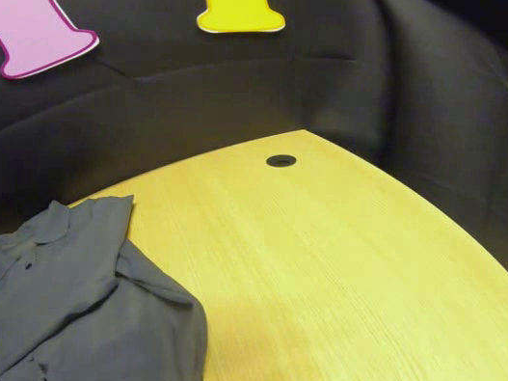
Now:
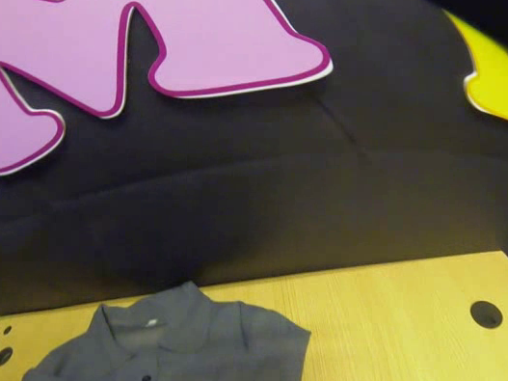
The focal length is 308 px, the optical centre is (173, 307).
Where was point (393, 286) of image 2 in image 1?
[203, 165]
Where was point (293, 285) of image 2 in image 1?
[129, 183]
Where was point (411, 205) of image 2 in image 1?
[193, 106]
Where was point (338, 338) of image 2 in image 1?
[165, 208]
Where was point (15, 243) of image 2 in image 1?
out of view
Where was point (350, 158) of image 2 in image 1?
[130, 85]
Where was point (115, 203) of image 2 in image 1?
out of view
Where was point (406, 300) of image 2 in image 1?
[212, 169]
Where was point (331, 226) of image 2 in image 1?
[136, 133]
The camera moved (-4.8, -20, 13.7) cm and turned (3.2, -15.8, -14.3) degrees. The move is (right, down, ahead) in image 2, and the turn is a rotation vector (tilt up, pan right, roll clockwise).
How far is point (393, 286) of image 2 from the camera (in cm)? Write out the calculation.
Match in image 1: (203, 165)
Lens distortion: too large to triangulate
Depth ≈ 35.6 cm
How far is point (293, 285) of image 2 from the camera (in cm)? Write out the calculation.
Match in image 1: (129, 183)
Lens distortion: too large to triangulate
Depth ≈ 43.6 cm
